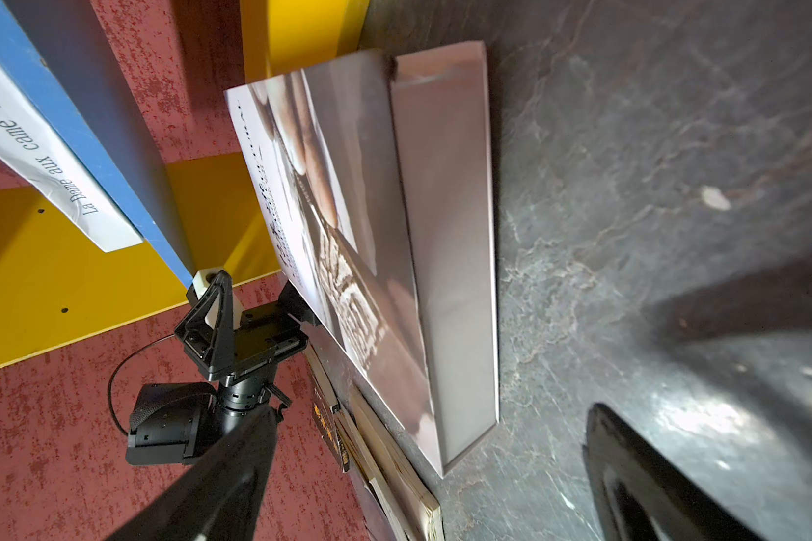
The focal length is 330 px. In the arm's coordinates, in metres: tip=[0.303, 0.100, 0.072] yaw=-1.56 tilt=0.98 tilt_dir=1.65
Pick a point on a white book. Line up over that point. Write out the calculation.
White book: pixel (86, 206)
Where the gripper would land: (563, 337)
Offset right in the image ≈ -0.234 m
Offset up in the image ≈ 0.003 m
Image right, in the arm's axes = (cos(yaw), sin(yaw)) = (cos(-1.56), sin(-1.56)) = (0.011, -1.000)
Image up, in the arm's axes = (-sin(yaw), cos(yaw)) = (1.000, 0.011)
Move = offset right · image right + offset up · image up = -0.234 · (0.011, -1.000) + 0.003 · (1.000, 0.011) = (0.000, 0.234) m
Goal = tip + move = (0.303, 0.100) + (0.000, 0.234) = (0.303, 0.334) m
Length of the move = √(0.000² + 0.234²) = 0.234 m
Lined up before moving (within 0.02 m)? 0.234 ≥ 0.02, so no
